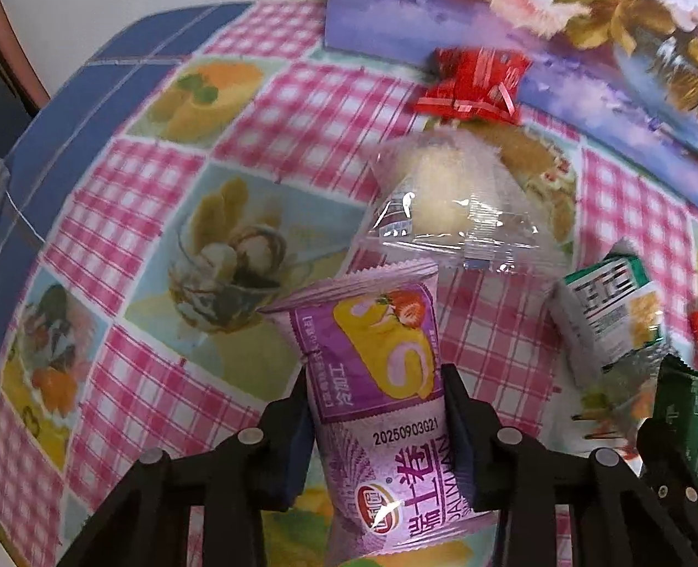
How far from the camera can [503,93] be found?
0.165 m

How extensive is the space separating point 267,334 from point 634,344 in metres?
0.190

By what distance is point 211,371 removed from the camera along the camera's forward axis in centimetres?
16.1

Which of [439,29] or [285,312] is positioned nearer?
[285,312]

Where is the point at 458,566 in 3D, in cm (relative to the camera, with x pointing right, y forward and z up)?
(5.1, 11.7, -14.1)

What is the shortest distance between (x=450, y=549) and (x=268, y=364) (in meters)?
0.131

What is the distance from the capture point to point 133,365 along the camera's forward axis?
164mm

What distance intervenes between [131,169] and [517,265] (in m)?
0.282

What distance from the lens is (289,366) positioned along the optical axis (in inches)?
6.31

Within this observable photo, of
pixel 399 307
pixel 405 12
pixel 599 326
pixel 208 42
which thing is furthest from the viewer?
pixel 208 42

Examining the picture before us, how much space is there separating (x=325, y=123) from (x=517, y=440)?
0.217 metres

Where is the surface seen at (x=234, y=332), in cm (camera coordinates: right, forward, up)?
(-6.0, 16.8, -2.5)

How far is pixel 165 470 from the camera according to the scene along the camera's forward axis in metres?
0.064

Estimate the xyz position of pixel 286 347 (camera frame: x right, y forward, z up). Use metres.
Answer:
(-0.031, 0.164, -0.032)

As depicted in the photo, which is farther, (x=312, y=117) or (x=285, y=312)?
(x=312, y=117)

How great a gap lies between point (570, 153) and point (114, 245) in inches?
13.11

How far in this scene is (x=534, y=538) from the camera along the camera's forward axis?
0.042 m

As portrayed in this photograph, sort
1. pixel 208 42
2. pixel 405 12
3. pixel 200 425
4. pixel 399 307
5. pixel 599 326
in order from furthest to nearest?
pixel 208 42 → pixel 405 12 → pixel 200 425 → pixel 599 326 → pixel 399 307

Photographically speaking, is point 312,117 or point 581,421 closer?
point 581,421

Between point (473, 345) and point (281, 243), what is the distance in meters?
0.115

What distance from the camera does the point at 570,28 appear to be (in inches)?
5.84

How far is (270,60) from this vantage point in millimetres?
251

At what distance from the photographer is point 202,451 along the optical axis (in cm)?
14.6
